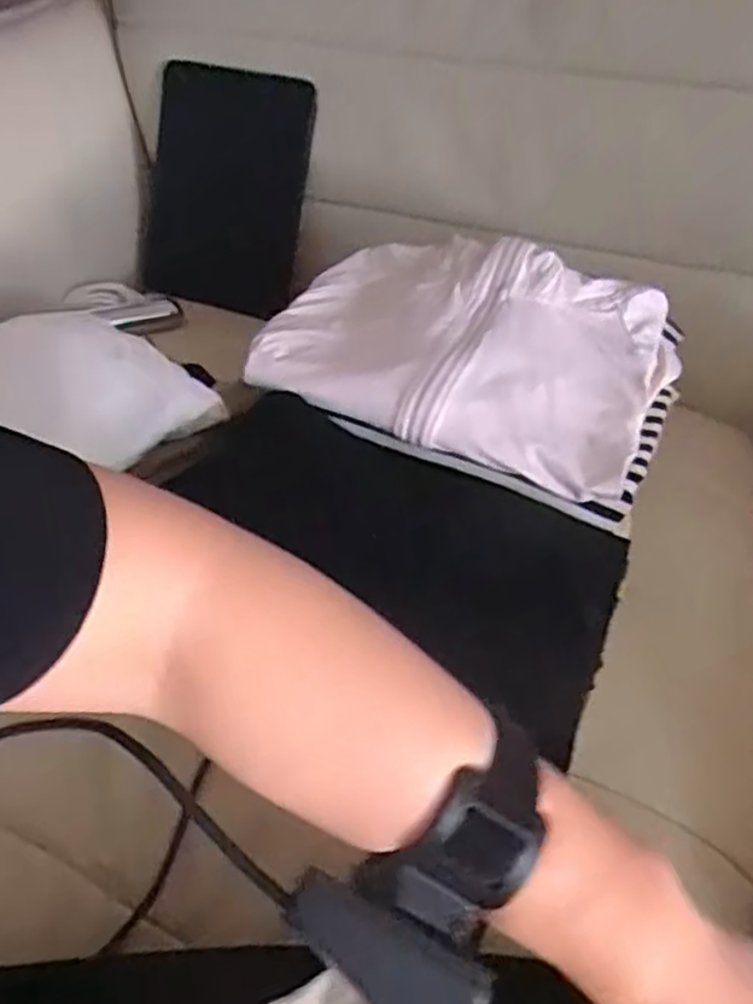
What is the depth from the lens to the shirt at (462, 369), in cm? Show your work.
Edges: (269, 320), (636, 456)
True size across the view ≈ 29.6 cm
Size in pixels = √((636 − 269)² + (456 − 320)²) = 391 px
Focal length ≈ 770 px
Distance = focal length × true size / size in pixels = 770 × 29.6 / 391 = 58.3 cm
